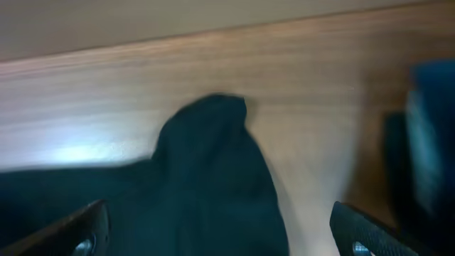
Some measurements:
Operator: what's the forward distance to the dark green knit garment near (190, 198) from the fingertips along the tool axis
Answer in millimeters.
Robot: 153 millimeters.
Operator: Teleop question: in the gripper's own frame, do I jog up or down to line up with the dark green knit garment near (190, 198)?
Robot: Down.
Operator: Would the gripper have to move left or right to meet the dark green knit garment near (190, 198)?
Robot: Left.
